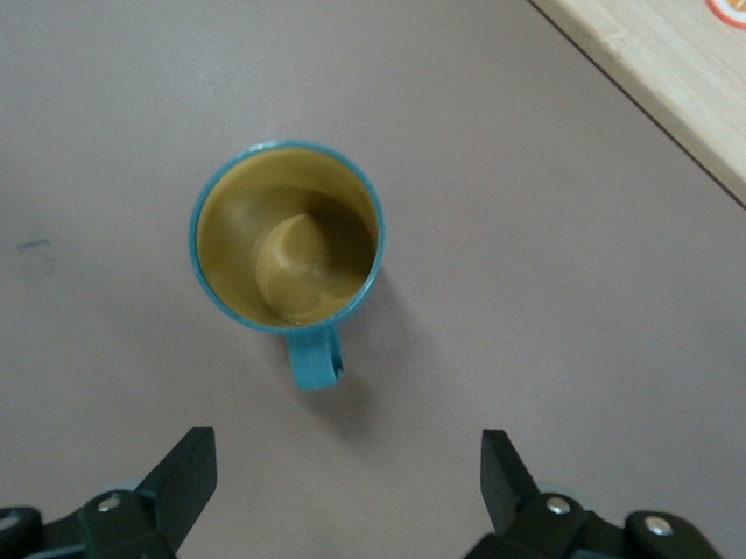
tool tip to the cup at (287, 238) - 0.15 meters.
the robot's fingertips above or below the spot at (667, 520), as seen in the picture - Above.
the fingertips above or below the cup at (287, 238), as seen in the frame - Below.
